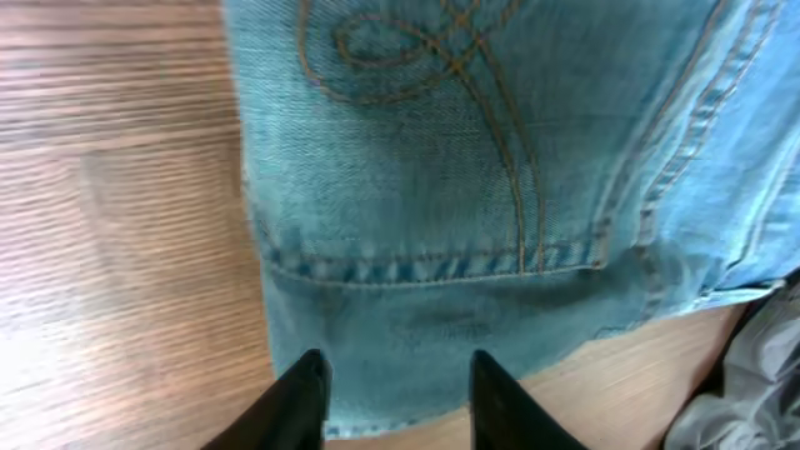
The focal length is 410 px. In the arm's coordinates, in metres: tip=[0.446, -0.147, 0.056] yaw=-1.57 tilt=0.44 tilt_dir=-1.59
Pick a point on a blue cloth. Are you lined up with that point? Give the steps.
Blue cloth: pixel (520, 170)
Going straight down, the gripper lands at: (328, 254)
Gap right in the picture ≈ 0.078 m
Gap up in the picture ≈ 0.021 m
Picture right, in the arm's axes = (cos(yaw), sin(yaw)) = (cos(-1.57), sin(-1.57)) = (0.001, -1.000)
Picture up, in the arm's axes = (-sin(yaw), cos(yaw)) = (1.000, 0.001)
Move = gap right × picture right + gap up × picture up = 0.078 × (0.001, -1.000) + 0.021 × (1.000, 0.001) = (0.021, -0.078) m
Target = tip + move = (0.446, -0.147) + (0.021, -0.078) = (0.467, -0.225) m
Length of the move = √(0.021² + (-0.078)²) = 0.081 m
Lined up (within 0.02 m)? 0.081 ≥ 0.02, so no
